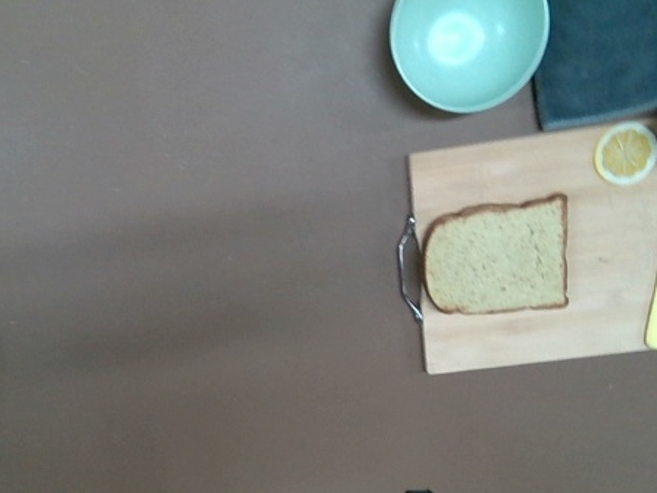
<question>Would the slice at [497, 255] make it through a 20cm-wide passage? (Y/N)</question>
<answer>Y</answer>
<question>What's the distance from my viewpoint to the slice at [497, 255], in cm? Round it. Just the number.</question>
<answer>56</answer>
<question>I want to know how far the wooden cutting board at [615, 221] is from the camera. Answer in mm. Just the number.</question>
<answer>565</answer>
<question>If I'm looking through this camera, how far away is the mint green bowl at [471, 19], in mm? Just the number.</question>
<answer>519</answer>
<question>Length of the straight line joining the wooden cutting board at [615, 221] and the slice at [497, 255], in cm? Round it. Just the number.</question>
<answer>12</answer>
